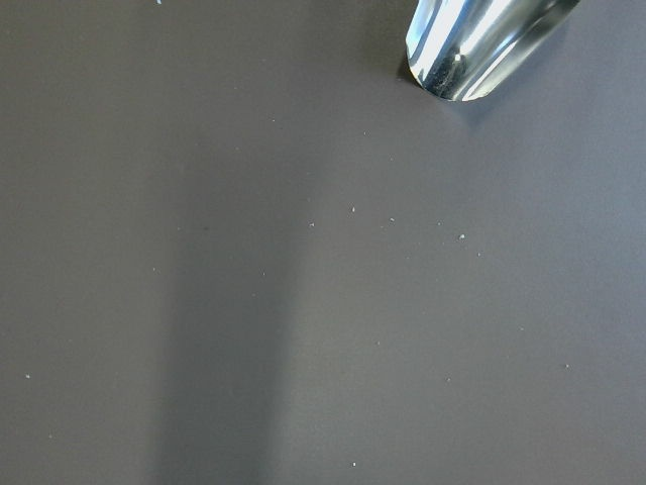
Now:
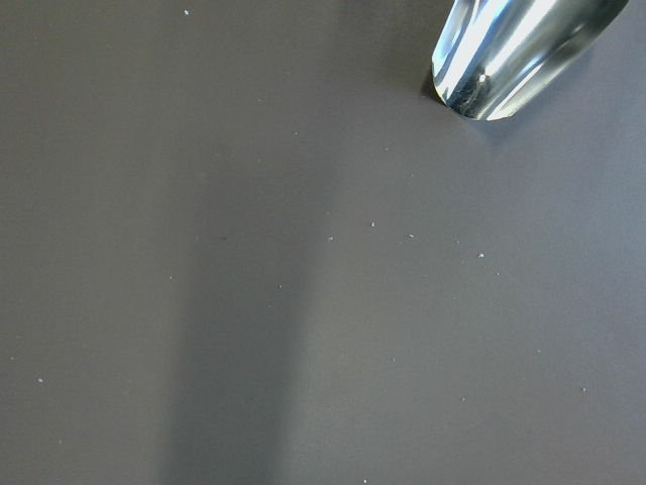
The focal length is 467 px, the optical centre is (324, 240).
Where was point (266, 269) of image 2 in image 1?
[249, 257]
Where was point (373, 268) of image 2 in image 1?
[356, 252]
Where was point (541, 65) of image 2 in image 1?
[515, 42]
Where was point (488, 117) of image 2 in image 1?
[463, 98]
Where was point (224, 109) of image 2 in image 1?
[200, 98]
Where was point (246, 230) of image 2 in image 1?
[228, 220]
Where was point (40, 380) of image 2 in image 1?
[28, 376]
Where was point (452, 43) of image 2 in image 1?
[426, 24]
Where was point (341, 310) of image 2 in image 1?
[325, 296]
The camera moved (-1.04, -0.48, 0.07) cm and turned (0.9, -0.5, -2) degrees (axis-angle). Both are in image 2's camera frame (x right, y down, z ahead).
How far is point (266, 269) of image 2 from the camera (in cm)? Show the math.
Match in image 1: (249, 257)
Lens distortion: small
Without the rotation = (249, 257) rotated by (-0.9, 0.5, 2) degrees = (252, 262)
Parallax in x = 252 − 266 = -14 px
Pixels from centre = 252 − 324 = -72 px
Depth = (focal length × move right − pixels from centre × move ahead) ÷ parallax = (467 × (-1.04) − (-72) × 0.07) ÷ (-14) = (-485.68 − (-5.04)) ÷ (-14) = -480.64 ÷ (-14) = 34.3 cm
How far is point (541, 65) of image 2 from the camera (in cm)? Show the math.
Match in image 1: (515, 42)
Lens distortion: small
Without the rotation = (515, 42) rotated by (-0.9, 0.5, 2) degrees = (525, 57)
Parallax in x = 525 − 541 = -16 px
Pixels from centre = 525 − 324 = 201 px
Depth = (focal length × move right − pixels from centre × move ahead) ÷ parallax = (467 × (-1.04) − 201 × 0.07) ÷ (-16) = (-485.68 − 14.07) ÷ (-16) = -499.75 ÷ (-16) = 31.2 cm
